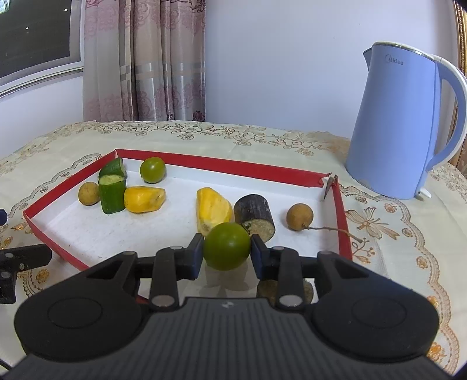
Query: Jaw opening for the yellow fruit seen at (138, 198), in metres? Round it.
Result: approx. 0.03 metres
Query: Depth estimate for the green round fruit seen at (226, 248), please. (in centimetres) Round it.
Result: approx. 12 centimetres
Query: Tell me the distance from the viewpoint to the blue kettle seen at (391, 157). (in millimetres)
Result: approx. 249 millimetres
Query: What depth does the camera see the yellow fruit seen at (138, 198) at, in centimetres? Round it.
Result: approx. 22 centimetres
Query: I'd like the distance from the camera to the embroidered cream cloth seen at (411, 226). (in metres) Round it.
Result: approx. 0.20 metres
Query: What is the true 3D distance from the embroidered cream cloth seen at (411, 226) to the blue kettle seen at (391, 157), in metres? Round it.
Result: approx. 0.10 metres
